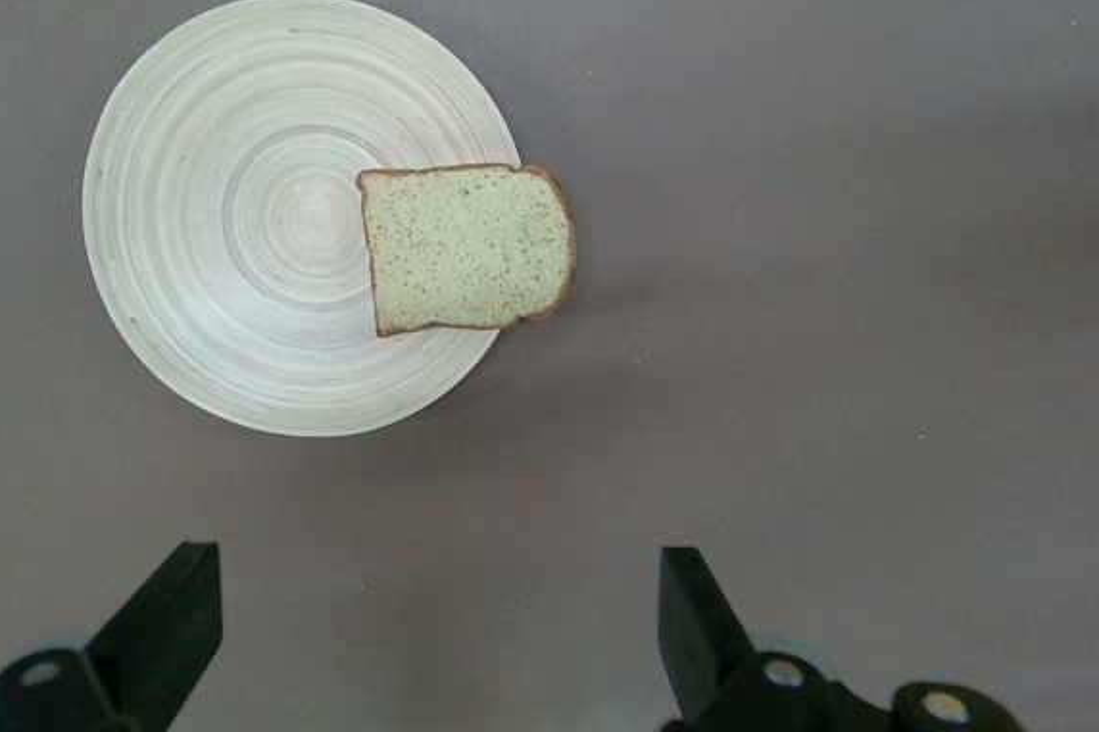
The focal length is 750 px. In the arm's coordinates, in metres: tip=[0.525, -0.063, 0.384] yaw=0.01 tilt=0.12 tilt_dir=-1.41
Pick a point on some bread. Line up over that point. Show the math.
Bread: pixel (469, 241)
Going straight down, the gripper lands at: (464, 265)
Error right in the image ≈ 0.004 m
Error up in the image ≈ 0.016 m
Image right, in the arm's axes = (cos(yaw), sin(yaw)) = (cos(0.01), sin(0.01)) = (1.000, 0.010)
Image up, in the arm's axes = (-sin(yaw), cos(yaw)) = (-0.010, 1.000)
Move = error right × image right + error up × image up = 0.004 × (1.000, 0.010) + 0.016 × (-0.010, 1.000) = (0.004, 0.016) m
Target = tip + move = (0.525, -0.063) + (0.004, 0.016) = (0.529, -0.047) m
Distance to move = √(0.004² + 0.016²) = 0.016 m
Lined up before the move (within 0.02 m)? 0.016 < 0.02, so yes
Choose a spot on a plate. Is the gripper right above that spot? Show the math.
Plate: pixel (235, 137)
Going straight down, the gripper lands at: (464, 265)
Error right in the image ≈ -0.156 m
Error up in the image ≈ 0.087 m
Image right, in the arm's axes = (cos(yaw), sin(yaw)) = (cos(0.01), sin(0.01)) = (1.000, 0.010)
Image up, in the arm's axes = (-sin(yaw), cos(yaw)) = (-0.010, 1.000)
Move = error right × image right + error up × image up = -0.156 × (1.000, 0.010) + 0.087 × (-0.010, 1.000) = (-0.157, 0.085) m
Target = tip + move = (0.525, -0.063) + (-0.157, 0.085) = (0.368, 0.022) m
Distance to move = √((-0.157)² + 0.085²) = 0.179 m
Lined up (within 0.02 m)? 0.179 ≥ 0.02, so no
